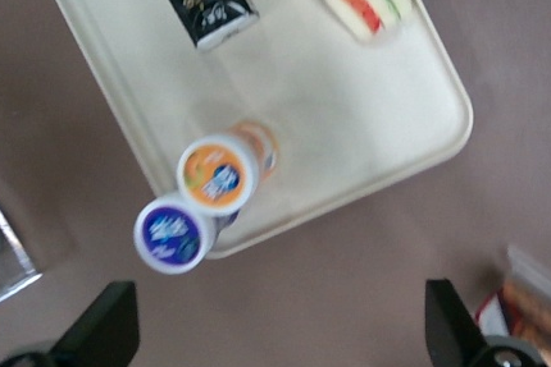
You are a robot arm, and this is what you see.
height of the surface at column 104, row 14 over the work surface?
0.000 meters
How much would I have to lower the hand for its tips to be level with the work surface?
0.252 meters
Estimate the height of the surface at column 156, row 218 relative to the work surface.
0.085 meters
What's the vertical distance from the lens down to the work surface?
0.395 meters
